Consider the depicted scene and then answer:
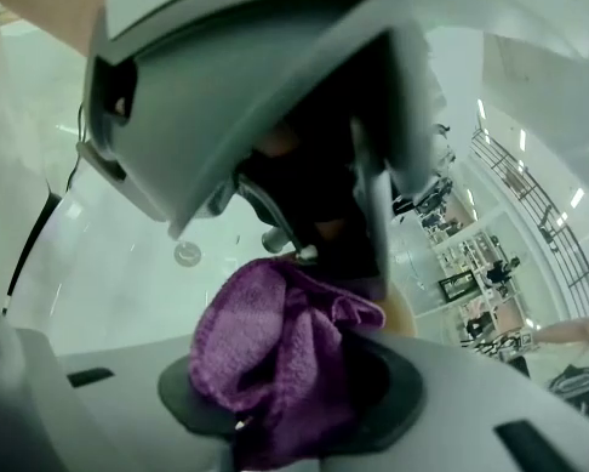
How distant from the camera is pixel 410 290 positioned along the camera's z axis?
1836 millimetres

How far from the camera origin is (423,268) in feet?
8.597

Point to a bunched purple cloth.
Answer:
(267,345)

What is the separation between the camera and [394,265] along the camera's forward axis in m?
1.894

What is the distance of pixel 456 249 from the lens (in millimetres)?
3853

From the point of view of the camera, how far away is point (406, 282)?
6.179 feet
